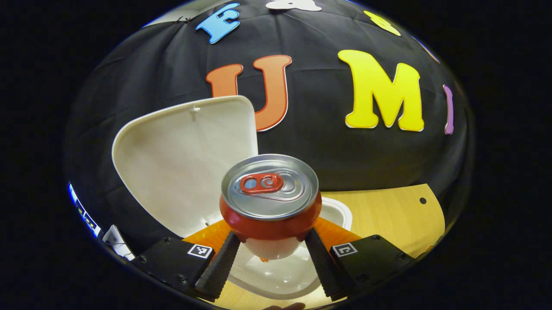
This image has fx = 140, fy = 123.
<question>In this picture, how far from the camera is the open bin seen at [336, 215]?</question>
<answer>0.183 metres</answer>
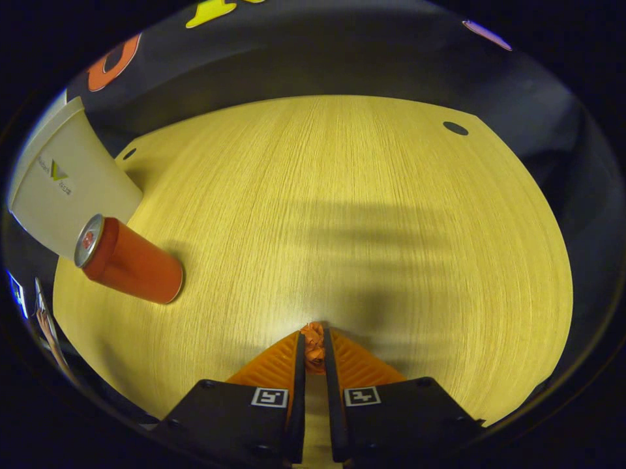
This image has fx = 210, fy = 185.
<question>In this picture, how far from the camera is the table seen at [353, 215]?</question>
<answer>0.210 metres</answer>
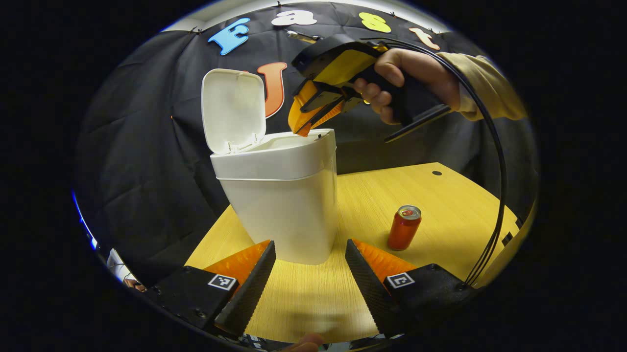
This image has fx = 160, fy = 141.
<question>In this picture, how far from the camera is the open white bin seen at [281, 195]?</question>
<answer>0.214 metres</answer>
